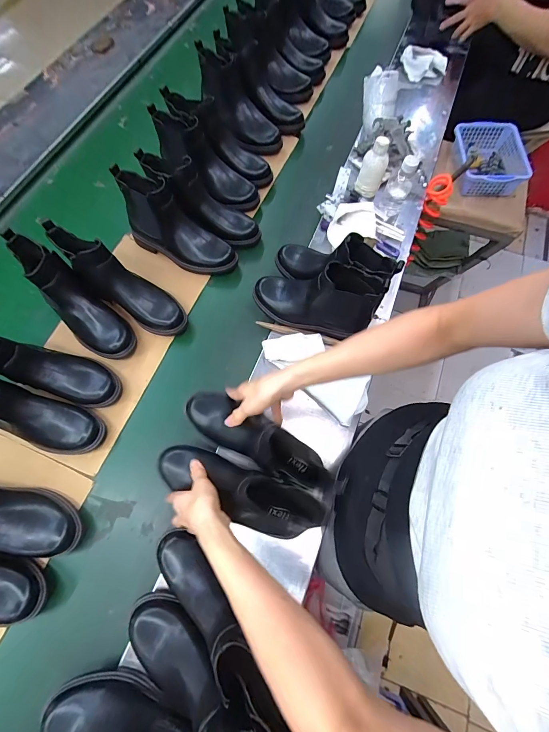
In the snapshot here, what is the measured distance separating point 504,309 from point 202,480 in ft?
1.342

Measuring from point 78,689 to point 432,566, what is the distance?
549mm

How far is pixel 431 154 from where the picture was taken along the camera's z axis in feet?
2.975

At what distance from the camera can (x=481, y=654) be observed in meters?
0.174

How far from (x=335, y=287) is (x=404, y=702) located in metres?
1.338

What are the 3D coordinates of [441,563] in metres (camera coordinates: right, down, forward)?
(0.111, 0.132, 0.211)

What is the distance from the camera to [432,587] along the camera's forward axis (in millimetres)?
212

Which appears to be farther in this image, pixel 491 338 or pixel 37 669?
pixel 37 669

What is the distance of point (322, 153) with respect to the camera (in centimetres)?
98.8

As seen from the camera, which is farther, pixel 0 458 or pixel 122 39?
pixel 122 39

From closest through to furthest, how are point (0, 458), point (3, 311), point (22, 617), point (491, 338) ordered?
point (491, 338), point (22, 617), point (0, 458), point (3, 311)

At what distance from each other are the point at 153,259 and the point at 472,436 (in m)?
0.779

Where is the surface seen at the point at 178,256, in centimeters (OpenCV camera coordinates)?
(-22.5, -25.8, 75.1)

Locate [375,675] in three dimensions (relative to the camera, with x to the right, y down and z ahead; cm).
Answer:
(27.4, 83.9, 85.3)

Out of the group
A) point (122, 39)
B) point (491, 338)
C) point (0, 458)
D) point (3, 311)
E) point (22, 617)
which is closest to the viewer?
point (491, 338)

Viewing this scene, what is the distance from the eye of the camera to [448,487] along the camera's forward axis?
0.234 m

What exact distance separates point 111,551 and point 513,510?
616 mm

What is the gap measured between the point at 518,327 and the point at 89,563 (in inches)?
28.23

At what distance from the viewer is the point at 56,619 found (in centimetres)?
52.6

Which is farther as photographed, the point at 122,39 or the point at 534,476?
the point at 122,39

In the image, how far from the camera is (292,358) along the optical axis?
628 mm

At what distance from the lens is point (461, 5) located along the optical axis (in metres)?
1.063

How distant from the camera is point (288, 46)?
3.274 ft
